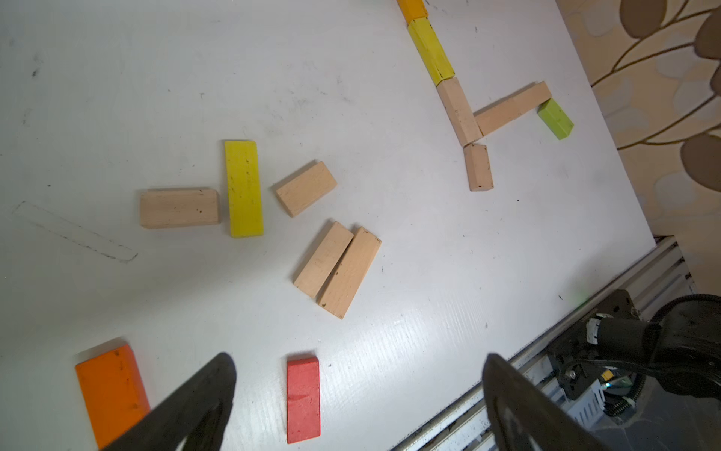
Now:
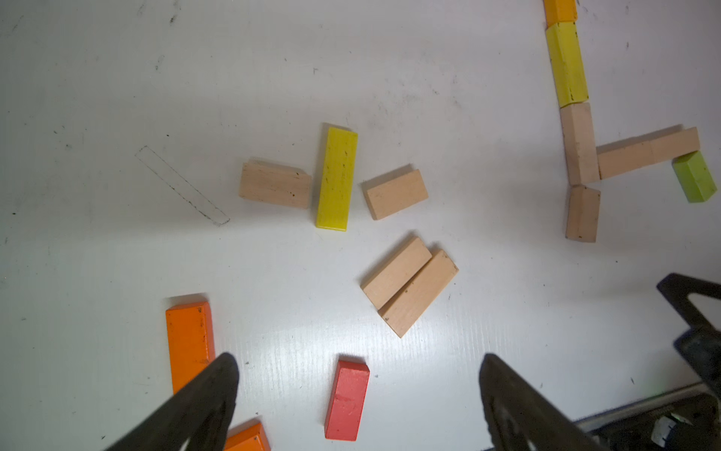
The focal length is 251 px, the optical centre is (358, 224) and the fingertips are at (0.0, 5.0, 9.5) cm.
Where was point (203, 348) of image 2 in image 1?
[129, 392]
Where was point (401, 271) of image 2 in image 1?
[328, 256]
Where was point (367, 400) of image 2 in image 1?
[322, 391]
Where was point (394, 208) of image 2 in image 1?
[307, 201]
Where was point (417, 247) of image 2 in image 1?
[337, 231]
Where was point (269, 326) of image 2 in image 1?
[204, 349]
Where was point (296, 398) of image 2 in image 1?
[249, 415]
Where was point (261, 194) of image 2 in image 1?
[165, 218]
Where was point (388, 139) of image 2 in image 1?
[288, 142]
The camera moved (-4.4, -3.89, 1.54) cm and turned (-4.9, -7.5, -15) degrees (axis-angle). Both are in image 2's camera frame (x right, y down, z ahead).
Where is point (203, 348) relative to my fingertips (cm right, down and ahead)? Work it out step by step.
In image 1: (129, 392)
Lens distortion: small
Corrected for the turn = (129, 392) rotated by (4.9, 7.5, 15) degrees = (163, 297)
Shift in y = 297 − 348 = -51 px
Pixels from centre = 297 − 224 = 73 px
Depth = (focal length × move down − pixels from centre × move ahead) ÷ shift = (251 × (-3.89) − 73 × 1.54) ÷ (-51) = (-976.39 − 112.42) ÷ (-51) = -1088.81 ÷ (-51) = 21.3 cm
Right of the camera ≈ -13.1 cm
Down from the camera ≈ 9.9 cm
Offset = (right, down, depth) − fingertips = (-13.1, 9.9, 21.3) − (0.0, 5.0, 9.5) = (-13.1, 4.9, 11.8) cm
Between the fingers? no
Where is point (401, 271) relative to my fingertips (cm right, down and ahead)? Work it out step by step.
In image 1: (328, 256)
Lens distortion: small
Corrected for the turn = (328, 256) rotated by (4.9, 7.5, 15) degrees = (356, 230)
Shift in x = 356 − 401 = -45 px
Pixels from centre = 356 − 358 = -2 px
Depth = (focal length × move right − pixels from centre × move ahead) ÷ shift = (251 × (-4.4) − (-2) × 1.54) ÷ (-45) = (-1104.4 − (-3.08)) ÷ (-45) = -1101.32 ÷ (-45) = 24.5 cm
Right of the camera ≈ 4.2 cm
Down from the camera ≈ 4.3 cm
Offset = (right, down, depth) − fingertips = (4.2, 4.3, 24.5) − (0.0, 5.0, 9.5) = (4.2, -0.7, 15.0) cm
Between the fingers? no
